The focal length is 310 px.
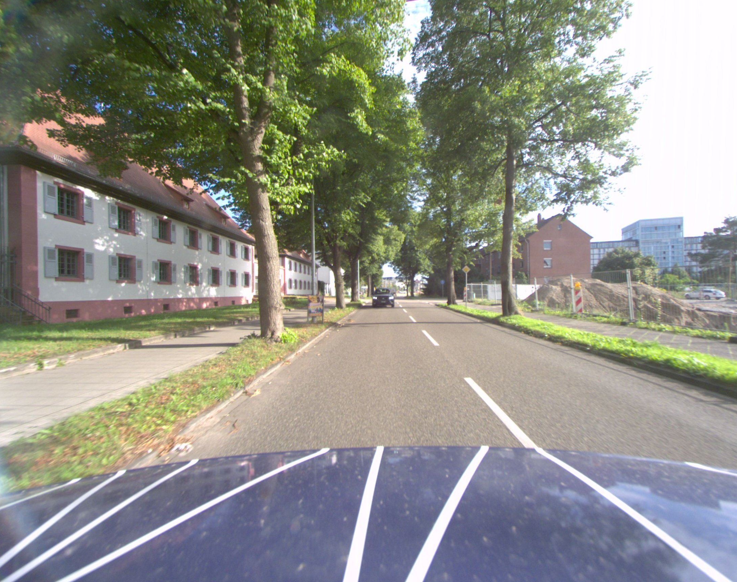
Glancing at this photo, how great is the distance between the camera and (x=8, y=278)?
540 inches

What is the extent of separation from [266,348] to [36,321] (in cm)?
1335

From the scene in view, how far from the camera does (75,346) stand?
7.59 m

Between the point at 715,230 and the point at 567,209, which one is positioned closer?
the point at 567,209

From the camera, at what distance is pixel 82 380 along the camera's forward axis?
5.67 meters

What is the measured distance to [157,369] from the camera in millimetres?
6395

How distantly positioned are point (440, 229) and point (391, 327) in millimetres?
12612

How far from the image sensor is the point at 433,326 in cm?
1303

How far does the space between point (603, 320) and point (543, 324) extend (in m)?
3.20

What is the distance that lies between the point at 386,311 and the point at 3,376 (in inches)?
703

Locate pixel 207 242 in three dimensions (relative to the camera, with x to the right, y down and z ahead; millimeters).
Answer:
(-13715, -4170, 27112)

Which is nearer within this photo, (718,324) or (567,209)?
(567,209)

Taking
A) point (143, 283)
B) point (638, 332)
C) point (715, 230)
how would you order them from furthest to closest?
1. point (715, 230)
2. point (143, 283)
3. point (638, 332)

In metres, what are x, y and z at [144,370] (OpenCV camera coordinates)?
(-4.37, 1.57, 6.28)

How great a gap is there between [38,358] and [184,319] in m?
8.45

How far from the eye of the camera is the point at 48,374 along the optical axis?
5991 mm

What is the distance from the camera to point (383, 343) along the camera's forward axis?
9.32 metres

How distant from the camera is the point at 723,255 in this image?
61.9 metres

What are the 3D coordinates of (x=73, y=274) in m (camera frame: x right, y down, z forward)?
(-14.78, -0.81, 16.24)

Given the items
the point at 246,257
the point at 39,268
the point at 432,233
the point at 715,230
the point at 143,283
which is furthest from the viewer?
the point at 715,230

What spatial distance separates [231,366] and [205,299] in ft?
75.8

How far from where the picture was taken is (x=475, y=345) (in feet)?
28.3

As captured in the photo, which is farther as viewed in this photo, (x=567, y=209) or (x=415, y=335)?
(x=567, y=209)
